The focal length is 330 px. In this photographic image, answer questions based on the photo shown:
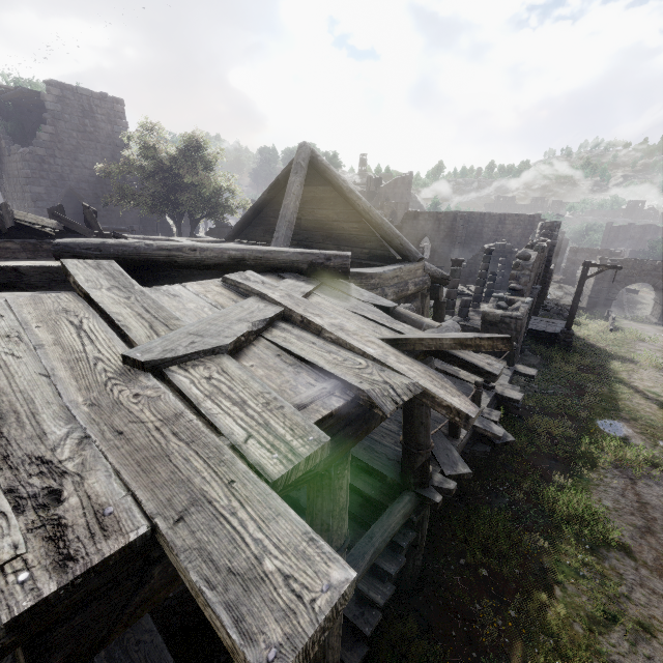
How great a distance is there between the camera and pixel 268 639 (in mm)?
1174

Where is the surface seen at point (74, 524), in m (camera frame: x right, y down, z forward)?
(-1.05, 0.78, 1.35)

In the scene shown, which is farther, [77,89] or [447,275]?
[77,89]

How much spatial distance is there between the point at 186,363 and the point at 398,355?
1.89m

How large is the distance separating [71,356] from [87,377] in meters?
0.29

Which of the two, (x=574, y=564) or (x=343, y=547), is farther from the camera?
(x=574, y=564)

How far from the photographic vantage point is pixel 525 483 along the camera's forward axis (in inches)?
329

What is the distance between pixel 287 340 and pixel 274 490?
5.00 feet

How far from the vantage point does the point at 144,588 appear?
5.52 ft

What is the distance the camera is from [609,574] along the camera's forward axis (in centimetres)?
616

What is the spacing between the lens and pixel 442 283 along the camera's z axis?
11023 millimetres

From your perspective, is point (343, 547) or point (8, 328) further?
point (343, 547)

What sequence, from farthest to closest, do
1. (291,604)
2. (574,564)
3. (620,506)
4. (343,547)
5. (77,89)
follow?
(77,89) → (620,506) → (574,564) → (343,547) → (291,604)

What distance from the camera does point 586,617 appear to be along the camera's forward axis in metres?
5.48

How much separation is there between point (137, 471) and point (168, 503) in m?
0.25

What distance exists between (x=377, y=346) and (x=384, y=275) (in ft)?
15.3

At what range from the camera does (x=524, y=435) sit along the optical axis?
10320 mm

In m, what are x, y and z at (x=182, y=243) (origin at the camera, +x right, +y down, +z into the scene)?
(-2.41, -1.42, 5.36)

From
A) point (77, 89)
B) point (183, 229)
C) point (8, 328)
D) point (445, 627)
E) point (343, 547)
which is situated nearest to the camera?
point (8, 328)

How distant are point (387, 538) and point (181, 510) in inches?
153

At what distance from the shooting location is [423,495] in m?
5.16

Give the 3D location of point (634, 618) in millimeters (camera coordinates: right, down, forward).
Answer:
(4988, 4732, 5457)

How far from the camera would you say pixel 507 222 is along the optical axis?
36.7 metres
